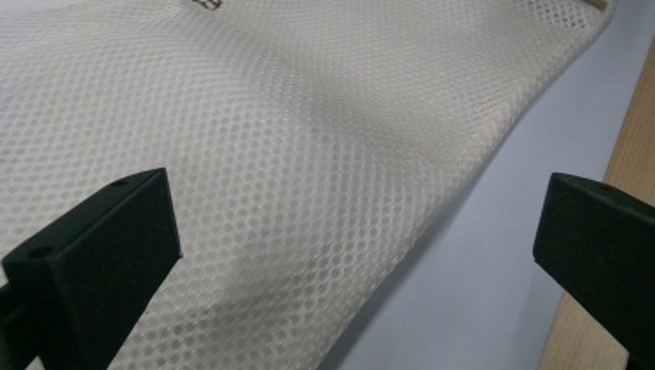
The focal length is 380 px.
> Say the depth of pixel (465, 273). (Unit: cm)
~14.2 cm
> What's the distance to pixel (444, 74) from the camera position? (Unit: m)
~0.191 m
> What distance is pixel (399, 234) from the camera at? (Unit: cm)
~13.7 cm
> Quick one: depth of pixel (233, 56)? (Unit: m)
~0.178 m
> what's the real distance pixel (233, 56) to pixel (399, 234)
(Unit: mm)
~112 mm
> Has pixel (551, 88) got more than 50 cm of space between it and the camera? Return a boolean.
False
